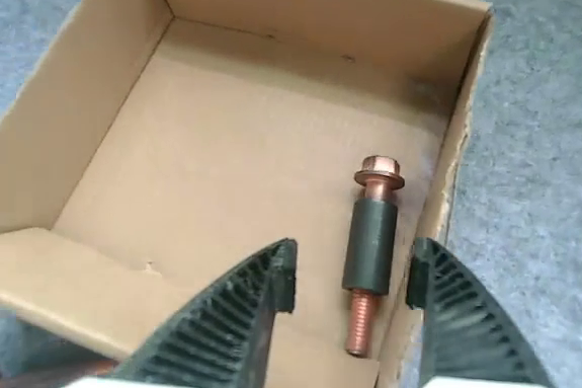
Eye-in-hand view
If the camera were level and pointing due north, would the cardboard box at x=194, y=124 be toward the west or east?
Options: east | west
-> west
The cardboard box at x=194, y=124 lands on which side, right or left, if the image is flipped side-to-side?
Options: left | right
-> right
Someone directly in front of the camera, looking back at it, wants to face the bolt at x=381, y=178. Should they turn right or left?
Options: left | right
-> left
